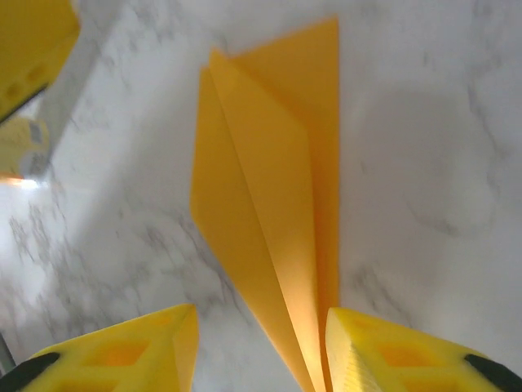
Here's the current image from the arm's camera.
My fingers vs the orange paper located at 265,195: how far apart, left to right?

Roughly 1 millimetre right.

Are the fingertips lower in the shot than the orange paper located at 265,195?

Yes.

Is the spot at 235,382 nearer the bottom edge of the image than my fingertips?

Yes.

